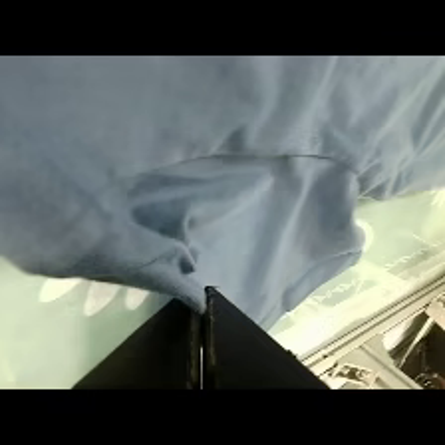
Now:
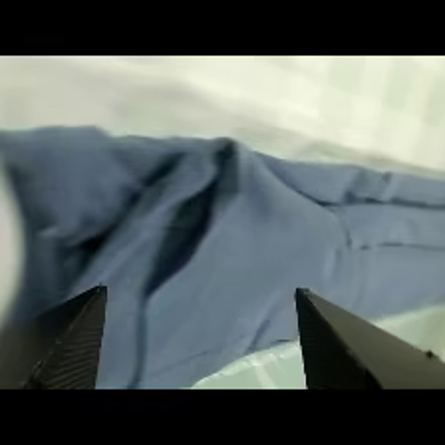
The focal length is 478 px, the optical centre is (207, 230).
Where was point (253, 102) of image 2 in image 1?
out of view
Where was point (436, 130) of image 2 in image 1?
out of view
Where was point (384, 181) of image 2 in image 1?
out of view
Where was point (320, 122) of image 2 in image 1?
out of view
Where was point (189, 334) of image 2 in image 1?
out of view
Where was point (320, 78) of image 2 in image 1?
out of view
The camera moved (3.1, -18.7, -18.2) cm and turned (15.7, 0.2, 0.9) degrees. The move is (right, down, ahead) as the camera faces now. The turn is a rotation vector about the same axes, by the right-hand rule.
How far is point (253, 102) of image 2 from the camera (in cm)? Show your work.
Match in image 1: out of view, so can't triangulate
Estimated depth ≈ 27.8 cm
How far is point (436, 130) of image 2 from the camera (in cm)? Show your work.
Match in image 1: out of view, so can't triangulate
Estimated depth ≈ 44.1 cm
